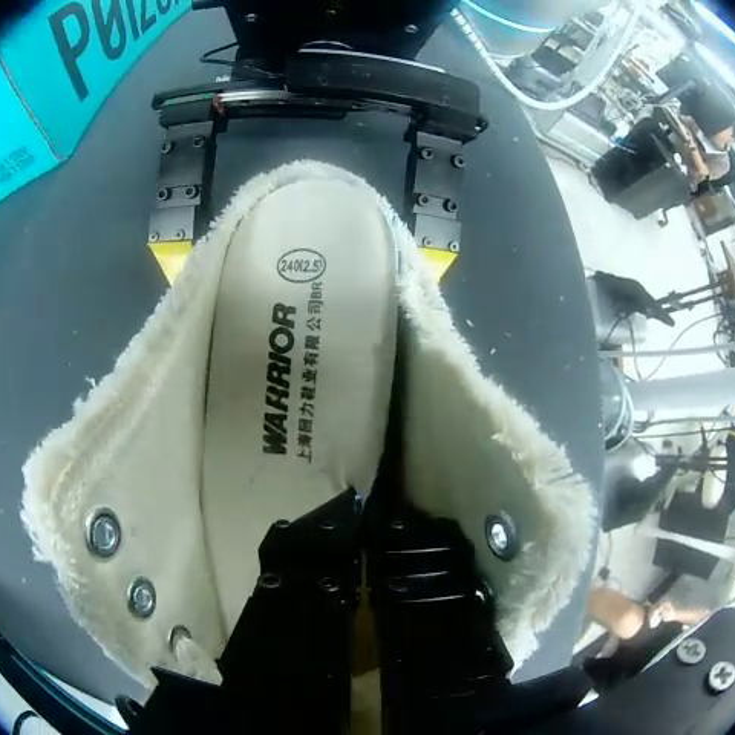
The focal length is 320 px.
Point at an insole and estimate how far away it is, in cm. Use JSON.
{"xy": [302, 348], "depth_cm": 10.2}
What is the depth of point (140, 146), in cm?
12.7
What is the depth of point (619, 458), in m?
0.69
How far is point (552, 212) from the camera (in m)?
0.19
